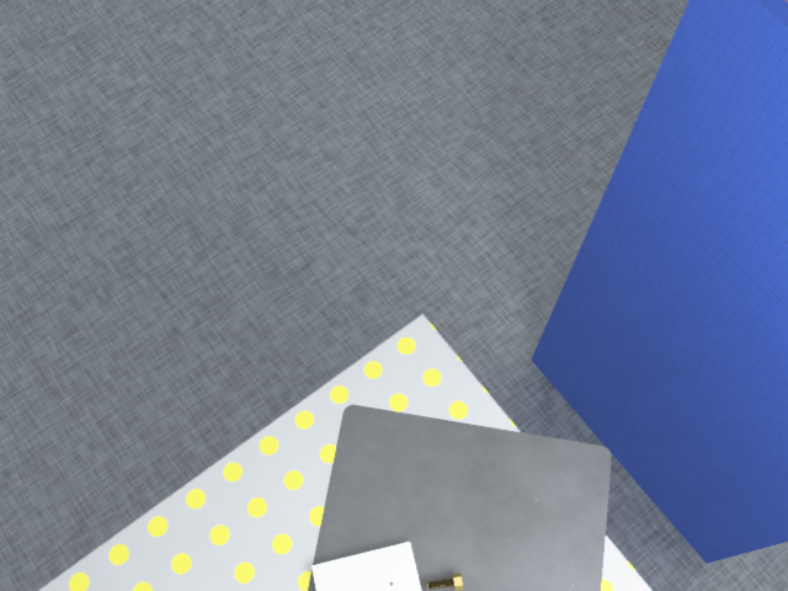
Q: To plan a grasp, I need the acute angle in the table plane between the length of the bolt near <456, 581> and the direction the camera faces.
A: approximately 85°
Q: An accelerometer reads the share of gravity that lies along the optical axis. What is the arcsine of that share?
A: approximately 68°
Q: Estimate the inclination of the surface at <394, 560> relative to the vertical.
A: approximately 90°
